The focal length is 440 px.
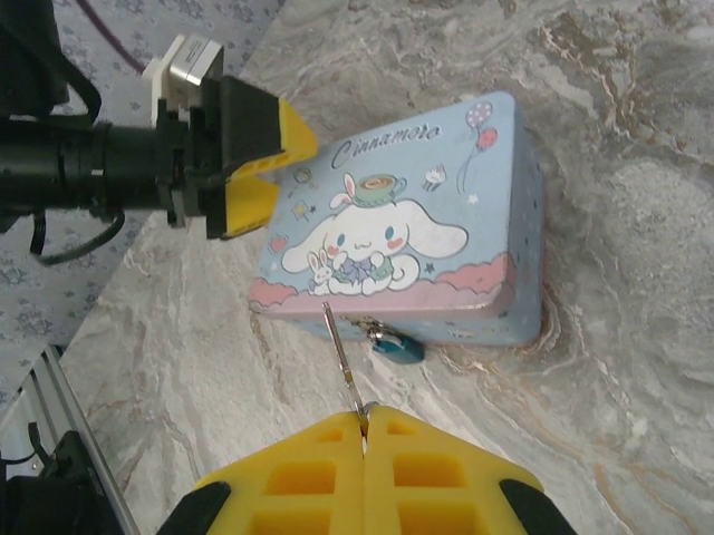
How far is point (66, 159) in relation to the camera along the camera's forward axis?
255mm

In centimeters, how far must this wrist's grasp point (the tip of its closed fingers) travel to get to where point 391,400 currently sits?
20.1

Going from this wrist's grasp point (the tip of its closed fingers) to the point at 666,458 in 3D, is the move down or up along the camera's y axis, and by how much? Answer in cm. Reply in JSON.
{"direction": "down", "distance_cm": 5.1}

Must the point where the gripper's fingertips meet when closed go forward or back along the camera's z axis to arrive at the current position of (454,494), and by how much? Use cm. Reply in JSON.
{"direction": "back", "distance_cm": 3.3}

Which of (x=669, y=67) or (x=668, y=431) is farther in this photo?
(x=669, y=67)

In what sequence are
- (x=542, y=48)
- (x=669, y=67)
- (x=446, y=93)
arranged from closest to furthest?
(x=669, y=67)
(x=542, y=48)
(x=446, y=93)

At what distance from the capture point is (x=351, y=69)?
1.583ft

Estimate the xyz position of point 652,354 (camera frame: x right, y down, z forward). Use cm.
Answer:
(14.6, 4.3, 21.5)

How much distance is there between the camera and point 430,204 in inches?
9.33

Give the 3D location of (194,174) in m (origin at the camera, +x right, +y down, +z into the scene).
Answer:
(-0.093, -0.053, 0.247)

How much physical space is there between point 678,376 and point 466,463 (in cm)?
19.4

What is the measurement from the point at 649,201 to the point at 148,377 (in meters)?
0.468

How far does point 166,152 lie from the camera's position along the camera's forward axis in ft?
0.832

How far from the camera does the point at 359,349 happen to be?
31.8 centimetres

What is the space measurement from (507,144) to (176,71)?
20.6cm

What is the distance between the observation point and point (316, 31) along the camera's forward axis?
0.570 meters

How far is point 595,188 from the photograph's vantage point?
0.875 ft

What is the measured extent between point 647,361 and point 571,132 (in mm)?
159

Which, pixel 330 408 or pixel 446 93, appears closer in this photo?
pixel 330 408

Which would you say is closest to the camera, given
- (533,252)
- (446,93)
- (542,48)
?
(533,252)

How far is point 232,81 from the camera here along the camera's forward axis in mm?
255

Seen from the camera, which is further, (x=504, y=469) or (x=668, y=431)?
(x=668, y=431)

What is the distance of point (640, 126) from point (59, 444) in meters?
0.627

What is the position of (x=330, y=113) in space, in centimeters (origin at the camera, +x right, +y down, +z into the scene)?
(-3.0, -16.7, 47.0)

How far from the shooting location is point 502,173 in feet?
0.716

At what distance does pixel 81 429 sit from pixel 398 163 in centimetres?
47.9

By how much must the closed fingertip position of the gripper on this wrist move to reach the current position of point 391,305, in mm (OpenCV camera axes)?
(16, -16, 131)
